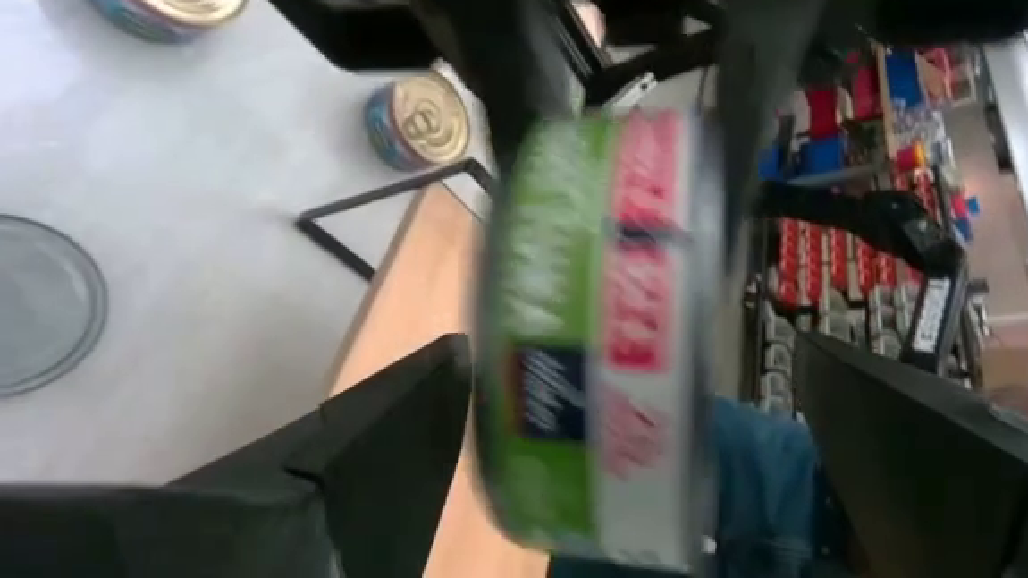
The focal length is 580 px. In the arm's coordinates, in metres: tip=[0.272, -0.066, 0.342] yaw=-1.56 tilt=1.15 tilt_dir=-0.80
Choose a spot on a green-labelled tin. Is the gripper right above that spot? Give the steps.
Green-labelled tin: at (608, 310)
Spot straight below the gripper: (1, 423)
Gap right in the picture: about -0.029 m (measured in the arm's xy plane; from this camera angle, the point appears right of the landing spot)
Gap up in the picture: about 0.002 m
Picture right, in the arm's axes = (cos(yaw), sin(yaw)) = (cos(-1.56), sin(-1.56)) = (0.011, -1.000)
Picture up, in the arm's axes = (-sin(yaw), cos(yaw)) = (1.000, 0.011)
Move = gap right * picture right + gap up * picture up = -0.029 * (0.011, -1.000) + 0.002 * (1.000, 0.011) = (0.002, 0.029) m
Goal = tip + move = (0.272, -0.066) + (0.002, 0.029) = (0.274, -0.037) m
Distance to move = sqrt(0.002^2 + 0.029^2) = 0.029 m
Lined up (within 0.02 m)? 0.029 >= 0.02, so no
